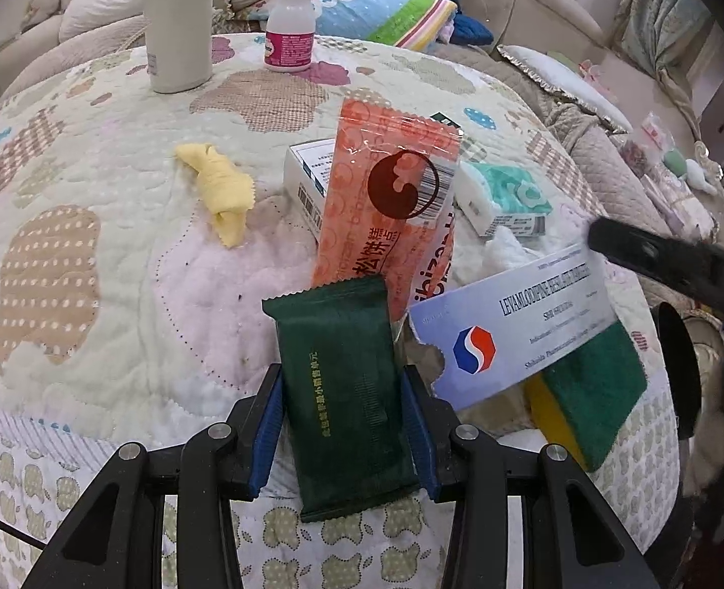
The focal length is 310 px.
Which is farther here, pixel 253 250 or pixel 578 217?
pixel 578 217

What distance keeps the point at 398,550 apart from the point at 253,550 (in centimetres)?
6.0

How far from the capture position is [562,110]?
2.859ft

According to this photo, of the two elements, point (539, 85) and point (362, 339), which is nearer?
point (362, 339)

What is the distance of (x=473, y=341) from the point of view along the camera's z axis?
113 mm

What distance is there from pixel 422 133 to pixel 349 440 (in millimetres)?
119

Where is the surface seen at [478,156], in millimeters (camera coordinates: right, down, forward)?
(103, -120, 241)

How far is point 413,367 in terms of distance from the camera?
111 millimetres

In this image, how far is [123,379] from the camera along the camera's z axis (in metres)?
0.103

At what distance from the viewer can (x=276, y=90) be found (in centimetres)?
22.5

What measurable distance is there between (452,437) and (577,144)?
1.196m

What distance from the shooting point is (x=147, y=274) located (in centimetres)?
12.8

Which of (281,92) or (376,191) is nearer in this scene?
(376,191)

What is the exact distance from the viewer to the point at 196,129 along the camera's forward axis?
0.597 feet

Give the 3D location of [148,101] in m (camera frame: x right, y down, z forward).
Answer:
(-0.188, -0.176, 0.191)

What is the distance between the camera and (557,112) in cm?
88.1

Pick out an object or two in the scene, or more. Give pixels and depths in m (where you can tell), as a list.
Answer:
- yellow crumpled scrap (220, 186): 0.141 m
- white medicine box (513, 328): 0.117 m
- white tumbler (177, 30)
- pink-labelled pill bottle (291, 25)
- quilted table (69, 272)
- dark green wrapper (347, 399): 0.106 m

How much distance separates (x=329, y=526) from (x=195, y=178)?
7.72 inches
